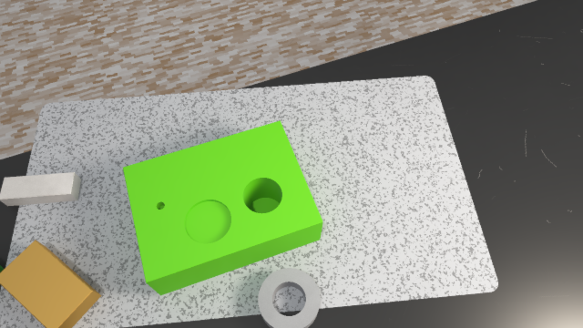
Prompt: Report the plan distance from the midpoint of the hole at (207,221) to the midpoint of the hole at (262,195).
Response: approx. 0.058 m

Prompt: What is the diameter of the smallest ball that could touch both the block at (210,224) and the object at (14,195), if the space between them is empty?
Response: approx. 0.065 m

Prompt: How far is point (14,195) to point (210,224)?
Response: approx. 0.224 m

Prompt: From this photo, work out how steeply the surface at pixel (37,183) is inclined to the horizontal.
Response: approx. 0°

